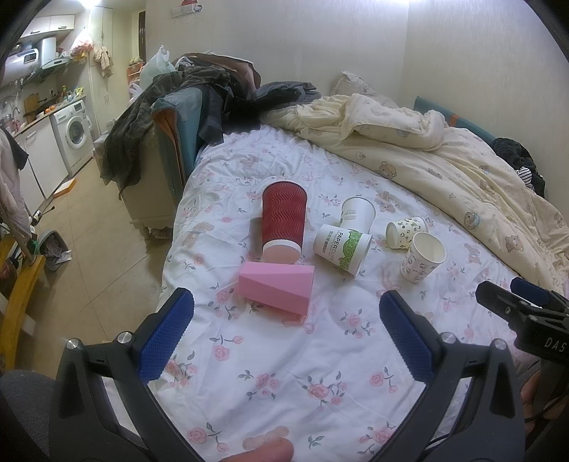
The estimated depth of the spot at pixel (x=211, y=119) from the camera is 695 millimetres.
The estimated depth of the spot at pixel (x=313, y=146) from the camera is 709 millimetres.
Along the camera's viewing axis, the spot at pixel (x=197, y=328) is 234 millimetres out.
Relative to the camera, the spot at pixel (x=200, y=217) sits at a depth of 386 millimetres.
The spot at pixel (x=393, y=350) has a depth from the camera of 247 millimetres.
